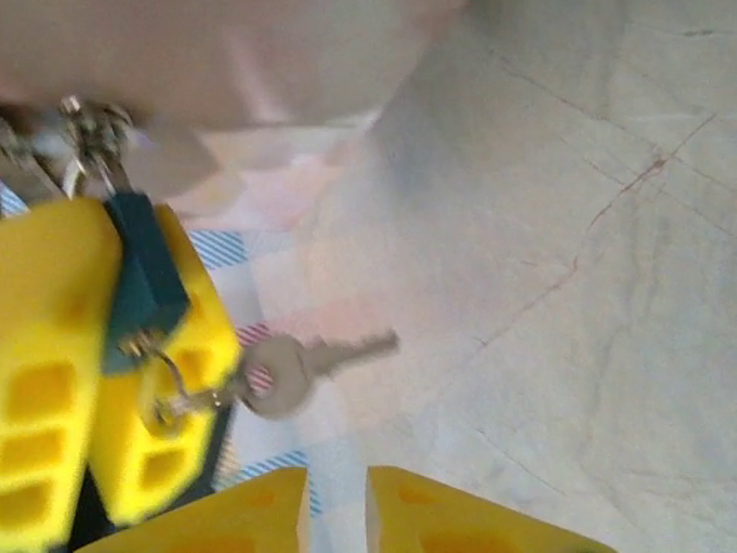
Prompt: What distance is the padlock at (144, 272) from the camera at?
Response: Looks like 91 mm.

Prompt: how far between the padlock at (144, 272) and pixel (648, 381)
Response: Roughly 108 mm.

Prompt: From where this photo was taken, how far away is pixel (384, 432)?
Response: I'd say 342 mm.

